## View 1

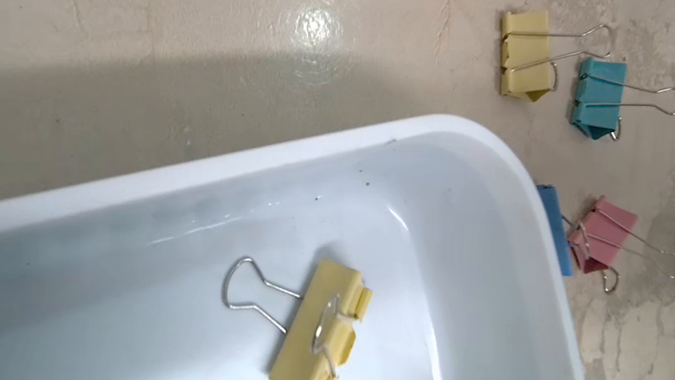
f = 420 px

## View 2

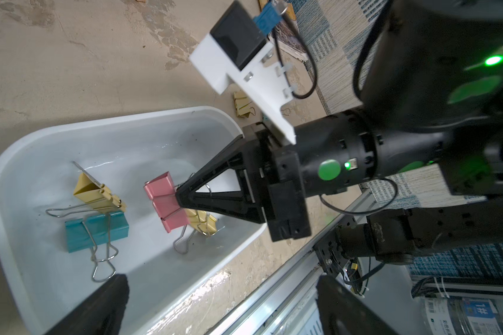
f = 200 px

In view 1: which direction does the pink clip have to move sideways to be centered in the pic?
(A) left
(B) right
A
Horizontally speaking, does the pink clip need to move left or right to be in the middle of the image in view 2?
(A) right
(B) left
A
